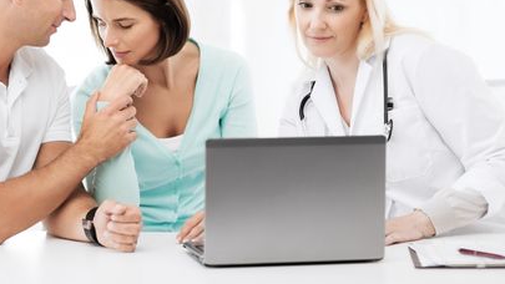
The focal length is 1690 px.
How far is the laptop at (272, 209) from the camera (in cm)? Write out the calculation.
Endpoints: (183, 245), (385, 240)
Physical span ~ 39.5 cm
Apparent span = sqrt((385 - 183)**2 + (245 - 240)**2) = 202 px
Distance from the camera = focal length * physical span / apparent span = 1690 * 39.5 / 202 = 330.5 cm
